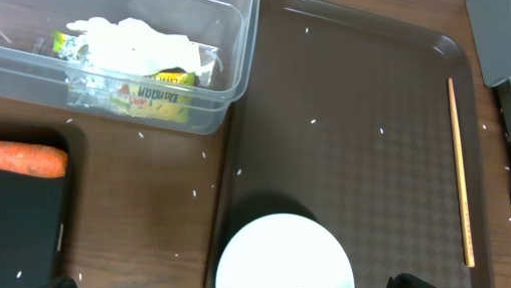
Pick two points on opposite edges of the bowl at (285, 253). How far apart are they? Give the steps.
Real span ~ 11.8 cm
Edge pixels: (215, 285), (354, 285)
Span in pixels = 354 - 215 = 139 px
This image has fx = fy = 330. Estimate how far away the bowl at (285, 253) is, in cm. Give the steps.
Distance from the camera = focal length * real span / span in pixels = 330 * 11.8 / 139 = 28.0 cm
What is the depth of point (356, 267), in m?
0.33
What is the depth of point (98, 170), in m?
0.32
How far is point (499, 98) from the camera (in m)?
0.43
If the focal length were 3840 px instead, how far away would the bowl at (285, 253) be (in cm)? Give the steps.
Distance from the camera = focal length * real span / span in pixels = 3840 * 11.8 / 139 = 326.0 cm
